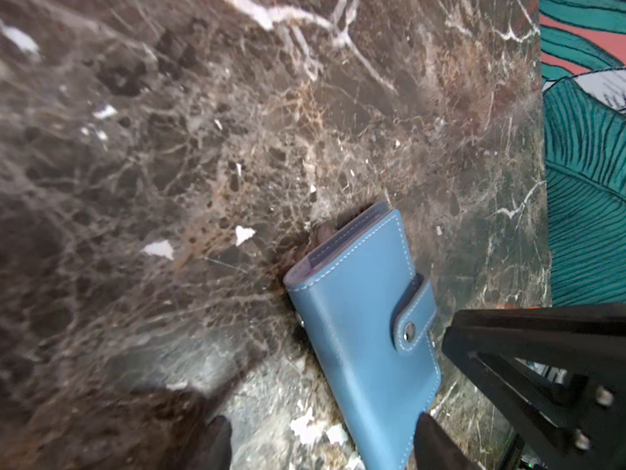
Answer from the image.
Along the gripper's pointing direction, the slate-blue card holder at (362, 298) lies ahead of the fingertips by 4.5 centimetres.
The slate-blue card holder is positioned to the gripper's right.
In the wrist camera frame, the gripper points at the slate-blue card holder by going up.
